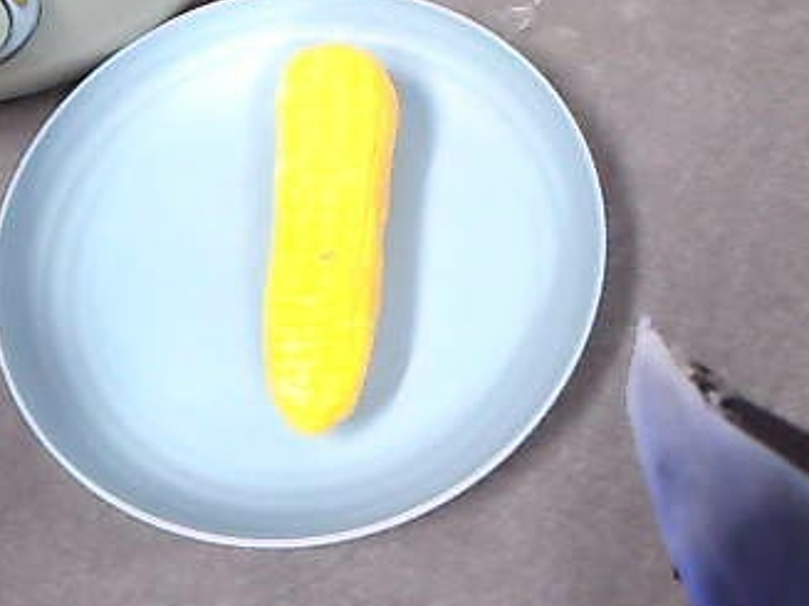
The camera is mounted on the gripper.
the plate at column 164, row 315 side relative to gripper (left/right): left
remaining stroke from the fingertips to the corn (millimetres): 198
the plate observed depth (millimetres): 373
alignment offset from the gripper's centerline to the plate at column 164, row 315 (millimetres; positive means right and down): -30, +110
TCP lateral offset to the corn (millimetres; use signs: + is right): +25
